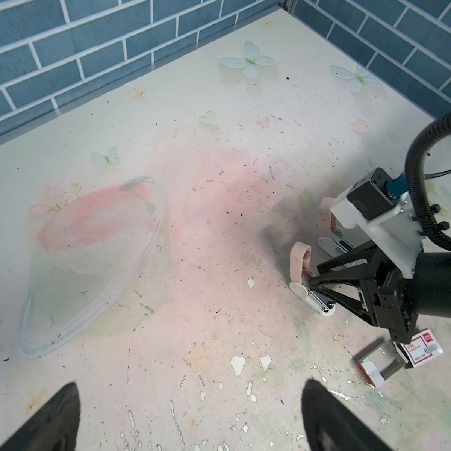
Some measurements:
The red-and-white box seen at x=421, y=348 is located 391 mm from the end effector's fingertips.
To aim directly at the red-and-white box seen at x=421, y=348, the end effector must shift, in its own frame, down.
